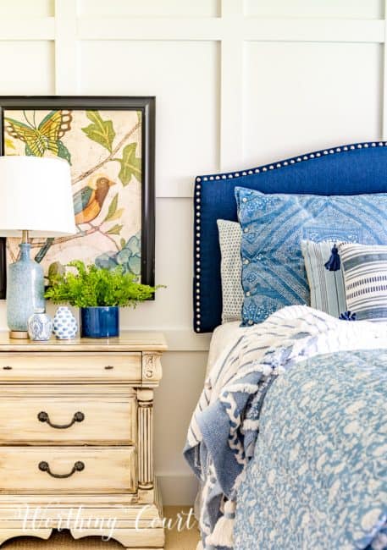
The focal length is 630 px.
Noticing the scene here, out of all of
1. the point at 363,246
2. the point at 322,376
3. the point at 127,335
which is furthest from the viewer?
the point at 127,335

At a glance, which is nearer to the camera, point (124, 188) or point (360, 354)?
point (360, 354)

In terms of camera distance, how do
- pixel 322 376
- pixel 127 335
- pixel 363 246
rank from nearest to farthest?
1. pixel 322 376
2. pixel 363 246
3. pixel 127 335

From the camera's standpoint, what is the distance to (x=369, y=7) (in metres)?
2.64

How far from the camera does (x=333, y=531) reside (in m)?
0.71

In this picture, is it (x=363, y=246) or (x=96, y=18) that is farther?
(x=96, y=18)

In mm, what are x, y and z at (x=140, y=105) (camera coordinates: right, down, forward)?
(-221, -703, 2588)

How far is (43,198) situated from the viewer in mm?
2248

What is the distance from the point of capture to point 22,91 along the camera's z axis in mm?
2623

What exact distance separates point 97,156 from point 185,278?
63 cm

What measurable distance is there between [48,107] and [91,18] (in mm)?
417

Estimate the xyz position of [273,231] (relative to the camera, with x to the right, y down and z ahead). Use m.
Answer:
(0.30, -0.16, 2.30)

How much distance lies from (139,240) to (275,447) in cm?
168

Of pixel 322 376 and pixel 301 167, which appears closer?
pixel 322 376

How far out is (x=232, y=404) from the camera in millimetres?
1194

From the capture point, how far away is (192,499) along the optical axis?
8.50 ft

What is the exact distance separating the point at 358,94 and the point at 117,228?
1171mm

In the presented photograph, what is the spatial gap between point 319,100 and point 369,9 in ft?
1.43

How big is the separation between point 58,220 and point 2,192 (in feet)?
0.70

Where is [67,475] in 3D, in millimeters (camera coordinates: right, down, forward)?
(-429, 684, 2125)

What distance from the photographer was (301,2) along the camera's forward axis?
263 centimetres

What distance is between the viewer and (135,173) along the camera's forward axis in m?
2.60

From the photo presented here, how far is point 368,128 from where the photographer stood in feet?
8.73
